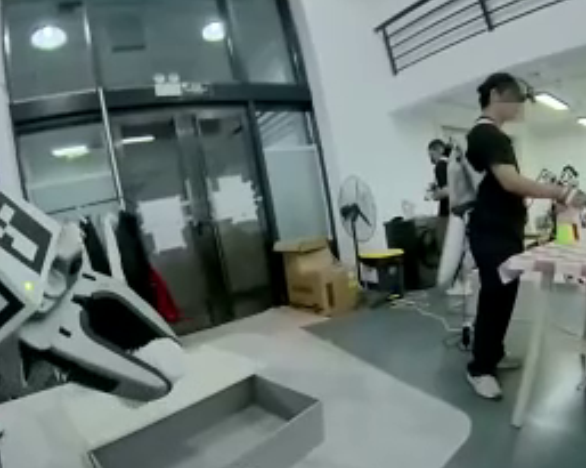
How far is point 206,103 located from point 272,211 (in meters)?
1.409

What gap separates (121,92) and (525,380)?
3.885 m

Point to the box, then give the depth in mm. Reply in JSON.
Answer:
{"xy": [201, 432], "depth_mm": 374}

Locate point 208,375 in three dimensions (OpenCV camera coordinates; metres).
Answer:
(-0.110, 0.187, 0.420)

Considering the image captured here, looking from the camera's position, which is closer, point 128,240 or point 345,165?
point 128,240

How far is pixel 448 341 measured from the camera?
2.367 meters

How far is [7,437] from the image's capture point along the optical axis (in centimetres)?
39.2

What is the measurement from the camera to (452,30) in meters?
4.009

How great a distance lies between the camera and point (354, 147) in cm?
437.1

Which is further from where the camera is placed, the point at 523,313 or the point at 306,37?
the point at 306,37

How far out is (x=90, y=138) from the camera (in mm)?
3086

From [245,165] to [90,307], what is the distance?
149.55 inches

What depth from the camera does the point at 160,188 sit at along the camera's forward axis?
3420 mm

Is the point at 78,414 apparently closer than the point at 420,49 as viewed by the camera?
Yes

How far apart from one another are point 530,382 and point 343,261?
3.165 metres

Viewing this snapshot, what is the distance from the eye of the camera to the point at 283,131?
4259 mm

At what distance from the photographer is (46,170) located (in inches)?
112.17

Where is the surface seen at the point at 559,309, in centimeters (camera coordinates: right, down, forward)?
(229.3, 53.0, 259.4)
